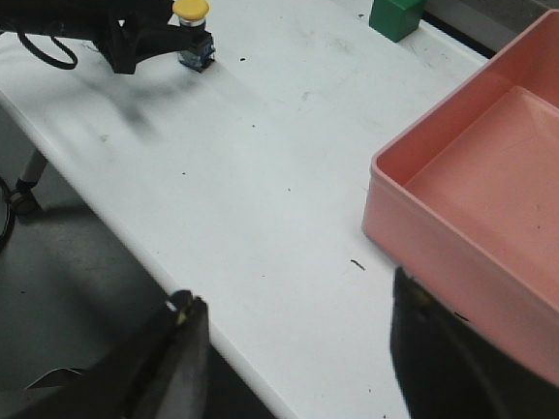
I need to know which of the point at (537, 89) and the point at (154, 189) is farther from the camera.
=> the point at (537, 89)
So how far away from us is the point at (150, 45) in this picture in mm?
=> 489 mm
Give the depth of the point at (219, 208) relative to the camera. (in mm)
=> 469 mm
